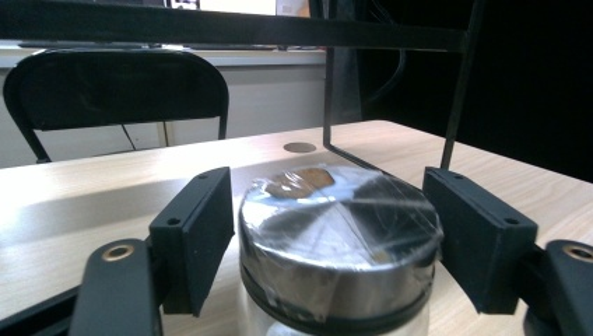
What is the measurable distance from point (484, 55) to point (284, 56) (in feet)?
2.987

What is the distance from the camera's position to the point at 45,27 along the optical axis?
148mm

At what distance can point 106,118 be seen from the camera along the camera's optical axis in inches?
27.30

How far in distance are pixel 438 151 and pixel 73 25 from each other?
55.0cm

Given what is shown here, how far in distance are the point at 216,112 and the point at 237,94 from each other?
822mm

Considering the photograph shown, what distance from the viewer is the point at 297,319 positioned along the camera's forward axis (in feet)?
0.233

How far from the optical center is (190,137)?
1404mm

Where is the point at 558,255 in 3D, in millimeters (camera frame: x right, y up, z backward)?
(55, -18, -63)

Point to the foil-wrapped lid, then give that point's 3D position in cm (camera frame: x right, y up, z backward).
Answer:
(339, 231), at (1.1, -1.6, -7.7)

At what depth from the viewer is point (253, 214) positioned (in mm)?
83

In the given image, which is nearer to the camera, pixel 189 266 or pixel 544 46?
pixel 189 266

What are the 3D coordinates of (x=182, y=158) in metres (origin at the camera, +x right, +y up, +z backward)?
(-0.190, 0.016, -0.507)

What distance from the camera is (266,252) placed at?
2.75 inches

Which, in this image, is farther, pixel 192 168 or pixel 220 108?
pixel 220 108

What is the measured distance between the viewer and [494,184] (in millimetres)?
420

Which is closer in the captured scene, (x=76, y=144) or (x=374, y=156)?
(x=374, y=156)

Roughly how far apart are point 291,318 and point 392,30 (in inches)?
9.94

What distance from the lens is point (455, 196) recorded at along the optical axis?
84 millimetres
